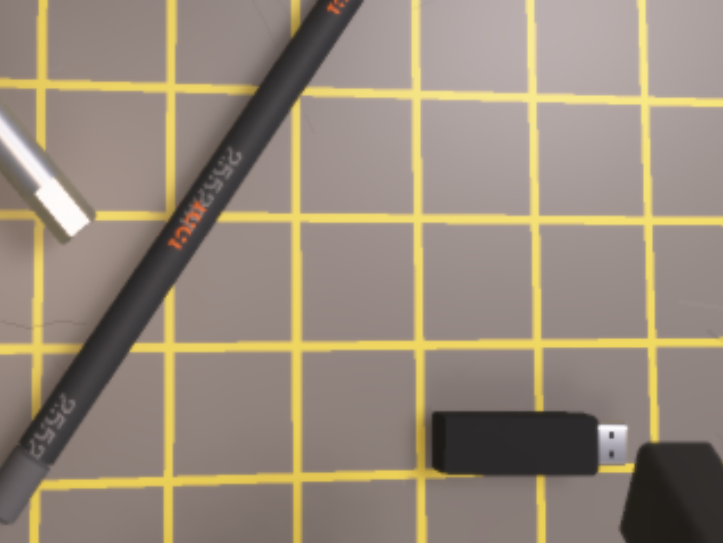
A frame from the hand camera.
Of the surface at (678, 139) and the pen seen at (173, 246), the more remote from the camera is the surface at (678, 139).
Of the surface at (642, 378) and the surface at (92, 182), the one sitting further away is the surface at (642, 378).
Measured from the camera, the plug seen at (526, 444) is 21.3 cm away.
